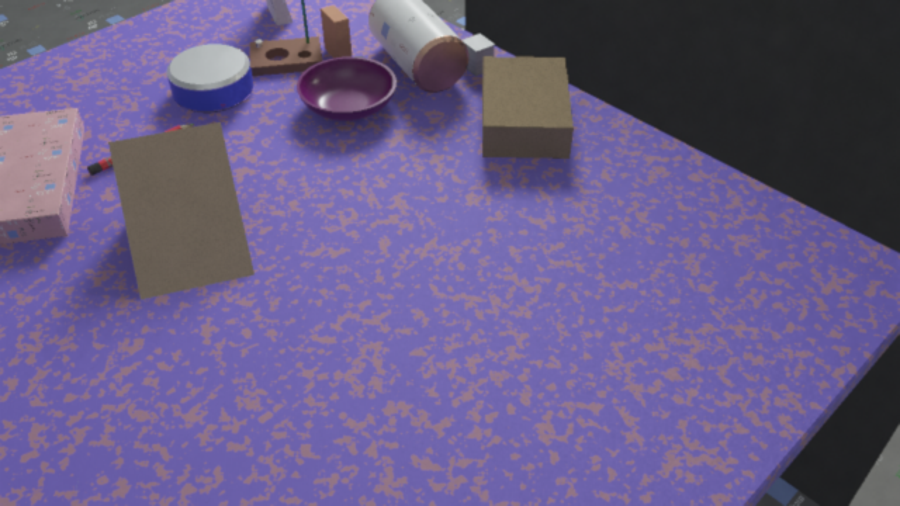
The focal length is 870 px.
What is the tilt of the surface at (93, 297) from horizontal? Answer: Approx. 0 deg.
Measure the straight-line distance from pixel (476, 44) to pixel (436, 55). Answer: Approx. 6.8 cm.
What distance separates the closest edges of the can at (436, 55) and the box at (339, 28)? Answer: Approx. 2.6 cm.
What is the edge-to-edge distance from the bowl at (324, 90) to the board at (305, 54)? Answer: Approx. 2.8 cm.
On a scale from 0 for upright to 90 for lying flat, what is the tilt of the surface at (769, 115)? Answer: Approx. 0 deg.
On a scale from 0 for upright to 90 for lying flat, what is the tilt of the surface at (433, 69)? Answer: Approx. 0 deg.
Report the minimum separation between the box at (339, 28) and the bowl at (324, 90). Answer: Approx. 3.1 cm.
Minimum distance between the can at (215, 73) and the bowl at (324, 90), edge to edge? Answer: Approx. 5.5 cm.
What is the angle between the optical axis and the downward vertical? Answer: Approx. 46 deg.
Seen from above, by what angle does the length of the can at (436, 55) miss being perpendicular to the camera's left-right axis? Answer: Approx. 28 deg.
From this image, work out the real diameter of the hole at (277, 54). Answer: Approx. 2.7 cm.
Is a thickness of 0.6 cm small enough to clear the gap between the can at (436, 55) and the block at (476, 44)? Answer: Yes.
